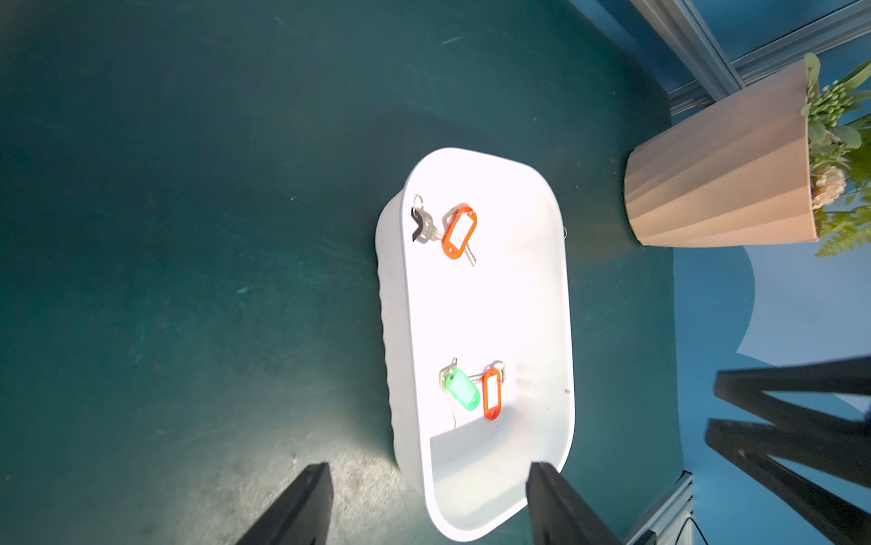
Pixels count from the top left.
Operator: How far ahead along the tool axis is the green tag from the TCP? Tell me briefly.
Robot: Around 142 mm to go.
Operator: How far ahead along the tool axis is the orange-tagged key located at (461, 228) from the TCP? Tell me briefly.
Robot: Around 197 mm to go.
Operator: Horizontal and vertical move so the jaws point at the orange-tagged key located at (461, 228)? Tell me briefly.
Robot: Approximately 26 mm to the right and 10 mm up.
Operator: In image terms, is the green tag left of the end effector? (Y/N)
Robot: N.
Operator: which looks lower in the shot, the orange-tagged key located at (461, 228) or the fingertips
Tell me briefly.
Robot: In the shot, the fingertips appear lower than the orange-tagged key located at (461, 228).
